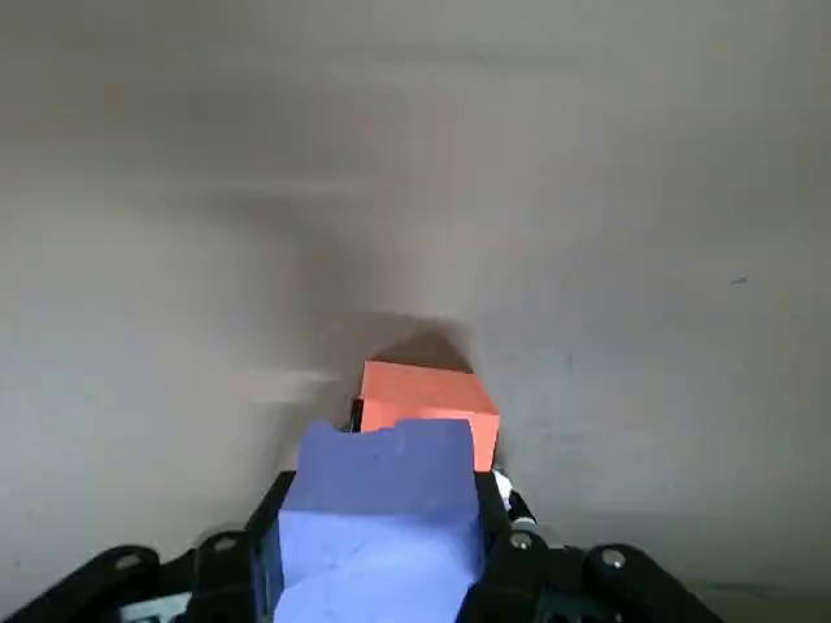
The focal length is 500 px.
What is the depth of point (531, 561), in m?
0.100
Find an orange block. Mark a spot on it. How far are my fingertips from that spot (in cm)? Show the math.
Where the fingertips would meet: at (389, 489), depth: about 15.6 cm
Orange block: at (396, 392), depth: about 22.6 cm
Forward = object depth - fingertip depth = 22.6 - 15.6 = 7.0 cm
Right of the fingertips: about -0.1 cm
Down from the fingertips: about -1.9 cm
Distance = sqrt(forward^2 + right^2 + down^2) = sqrt(7.0^2 + (-0.1)^2 + (-1.9)^2) = 7.3 cm
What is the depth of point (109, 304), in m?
0.265
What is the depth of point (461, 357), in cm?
28.0
